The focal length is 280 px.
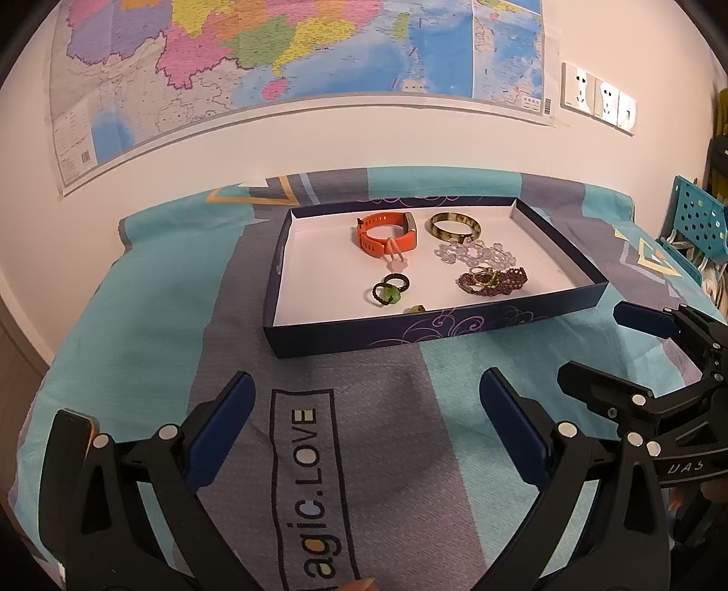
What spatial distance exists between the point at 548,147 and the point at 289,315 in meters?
0.483

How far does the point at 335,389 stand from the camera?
0.168m

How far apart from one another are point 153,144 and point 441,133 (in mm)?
441

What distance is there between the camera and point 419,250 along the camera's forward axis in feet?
0.910

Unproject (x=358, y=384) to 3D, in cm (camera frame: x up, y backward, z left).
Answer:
(-5.7, -17.0, 0.5)

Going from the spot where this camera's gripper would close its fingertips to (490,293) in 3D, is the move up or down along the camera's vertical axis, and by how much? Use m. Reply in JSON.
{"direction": "up", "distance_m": 0.035}

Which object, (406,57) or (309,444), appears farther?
(406,57)

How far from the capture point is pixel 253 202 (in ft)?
1.200

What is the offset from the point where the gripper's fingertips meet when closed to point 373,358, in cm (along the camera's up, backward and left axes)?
(-0.9, -5.4, -0.5)

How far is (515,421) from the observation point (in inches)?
2.96

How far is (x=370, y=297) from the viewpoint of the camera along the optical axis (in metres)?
0.228

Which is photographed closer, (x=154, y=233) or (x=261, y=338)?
(x=261, y=338)

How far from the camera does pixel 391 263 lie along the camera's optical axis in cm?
24.9

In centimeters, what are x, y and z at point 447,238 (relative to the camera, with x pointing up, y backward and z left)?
(5.8, -28.7, -8.7)

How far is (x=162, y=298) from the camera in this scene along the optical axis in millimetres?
238

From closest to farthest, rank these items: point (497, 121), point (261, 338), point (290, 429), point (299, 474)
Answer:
1. point (299, 474)
2. point (290, 429)
3. point (261, 338)
4. point (497, 121)

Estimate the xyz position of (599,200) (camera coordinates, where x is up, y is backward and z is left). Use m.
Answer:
(0.189, -0.399, -0.474)

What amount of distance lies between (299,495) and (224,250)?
279 mm

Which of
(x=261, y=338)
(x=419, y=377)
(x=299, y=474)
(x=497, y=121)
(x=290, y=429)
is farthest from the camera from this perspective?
(x=497, y=121)

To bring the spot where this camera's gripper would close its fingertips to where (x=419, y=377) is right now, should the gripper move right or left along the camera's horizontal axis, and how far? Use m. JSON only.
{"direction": "right", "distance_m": 0.035}

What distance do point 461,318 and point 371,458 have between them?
106 millimetres

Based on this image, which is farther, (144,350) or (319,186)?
(319,186)

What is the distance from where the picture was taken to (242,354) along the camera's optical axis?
0.187m

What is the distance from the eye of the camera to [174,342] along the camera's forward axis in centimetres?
19.4

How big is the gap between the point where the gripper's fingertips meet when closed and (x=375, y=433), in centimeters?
4.7

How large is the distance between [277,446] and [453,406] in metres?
0.107

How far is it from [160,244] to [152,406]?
292 millimetres
